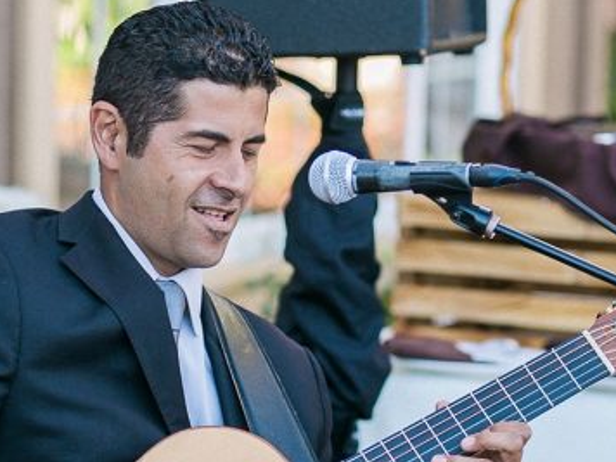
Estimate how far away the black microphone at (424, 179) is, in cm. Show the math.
Opposite edges: (307, 177), (523, 177)
Physical size across the line of sight ~ 24.7 cm
Size in pixels = 523 - 307 = 216 px
Focal length ~ 3200 px
Distance = focal length * physical size / size in pixels = 3200 * 24.7 / 216 = 365.9 cm
